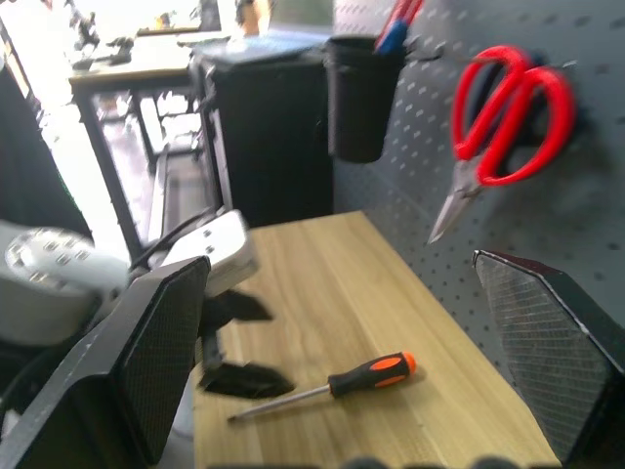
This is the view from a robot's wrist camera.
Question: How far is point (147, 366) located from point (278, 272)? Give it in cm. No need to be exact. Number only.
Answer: 46

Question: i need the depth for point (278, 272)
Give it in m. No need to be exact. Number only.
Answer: 0.52

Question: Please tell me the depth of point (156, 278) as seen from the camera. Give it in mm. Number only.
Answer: 81

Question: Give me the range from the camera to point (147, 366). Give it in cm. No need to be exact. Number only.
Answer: 7

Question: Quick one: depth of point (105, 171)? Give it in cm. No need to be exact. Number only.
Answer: 125

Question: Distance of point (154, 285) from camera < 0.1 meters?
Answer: Yes.

